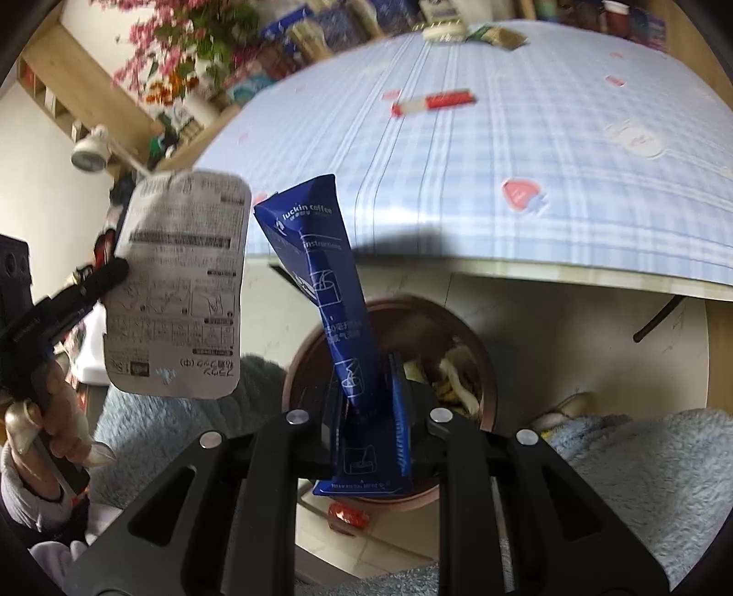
more remote of the red wrapper at (348,514) and the brown round trash bin at (485,366):
The red wrapper
the blue coffee packet at (330,293) distance from viewpoint:
10.1 centimetres
farther from camera (pixel (221,272) vs pixel (292,506)):
Pixel (221,272)
deeper of pixel (358,141) and pixel (438,147):
Pixel (358,141)
straight-line distance the brown round trash bin at (485,366) to the blue coffee packet at (330,293):
22.3 centimetres
pixel (541,501) depth (from camera):
4.2 centimetres
measured depth of pixel (341,71):
42.0 centimetres
dist the red wrapper at (348,514) to pixel (438,147):
64.8 centimetres
